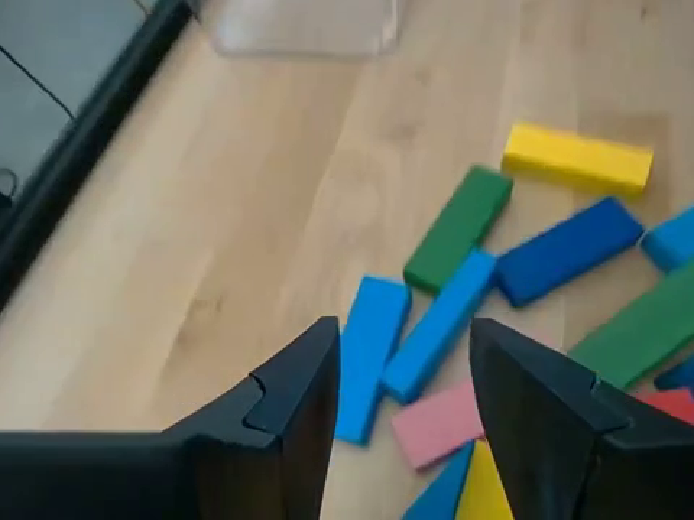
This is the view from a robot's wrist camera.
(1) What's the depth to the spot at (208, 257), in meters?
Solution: About 0.266 m.
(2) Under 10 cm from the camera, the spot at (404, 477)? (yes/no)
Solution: no
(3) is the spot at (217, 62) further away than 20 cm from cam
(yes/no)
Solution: yes
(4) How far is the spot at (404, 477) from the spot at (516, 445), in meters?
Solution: The distance is about 0.129 m.
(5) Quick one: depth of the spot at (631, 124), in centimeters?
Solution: I'd say 26.1 cm.
